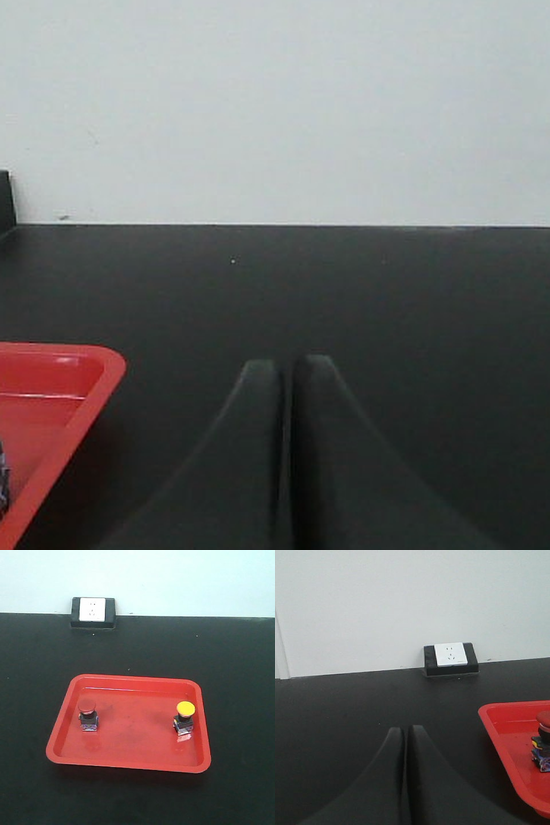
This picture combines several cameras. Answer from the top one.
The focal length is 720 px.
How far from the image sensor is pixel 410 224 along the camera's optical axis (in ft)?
2.859

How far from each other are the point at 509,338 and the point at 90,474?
0.342 meters

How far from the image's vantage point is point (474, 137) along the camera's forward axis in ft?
2.725

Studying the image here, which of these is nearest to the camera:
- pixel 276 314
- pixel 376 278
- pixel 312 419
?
pixel 312 419

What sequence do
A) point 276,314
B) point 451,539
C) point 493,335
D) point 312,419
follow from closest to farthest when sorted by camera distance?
point 451,539 < point 312,419 < point 493,335 < point 276,314

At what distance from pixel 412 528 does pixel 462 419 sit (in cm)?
43.2

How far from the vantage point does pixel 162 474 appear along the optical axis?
428 millimetres

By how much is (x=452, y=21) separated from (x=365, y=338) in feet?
1.306

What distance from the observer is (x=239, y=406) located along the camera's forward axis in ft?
0.327

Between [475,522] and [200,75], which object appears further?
[200,75]

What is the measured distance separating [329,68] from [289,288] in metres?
0.278

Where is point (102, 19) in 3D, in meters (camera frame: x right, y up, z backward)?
(-0.194, 0.287, -0.804)

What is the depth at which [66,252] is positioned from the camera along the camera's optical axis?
0.799 meters

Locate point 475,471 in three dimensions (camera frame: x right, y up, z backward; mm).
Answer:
(118, -115, -435)

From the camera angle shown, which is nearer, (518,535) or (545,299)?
(518,535)

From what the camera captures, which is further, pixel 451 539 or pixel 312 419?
pixel 312 419

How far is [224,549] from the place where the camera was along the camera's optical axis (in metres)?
0.069

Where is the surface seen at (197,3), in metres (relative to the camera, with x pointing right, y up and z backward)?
(-0.086, 0.301, -0.791)

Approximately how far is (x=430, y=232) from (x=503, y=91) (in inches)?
7.03

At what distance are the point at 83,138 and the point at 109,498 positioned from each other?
0.548 meters

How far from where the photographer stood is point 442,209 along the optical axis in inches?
34.09

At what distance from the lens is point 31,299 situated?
0.683 metres

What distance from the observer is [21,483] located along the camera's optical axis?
1.400ft
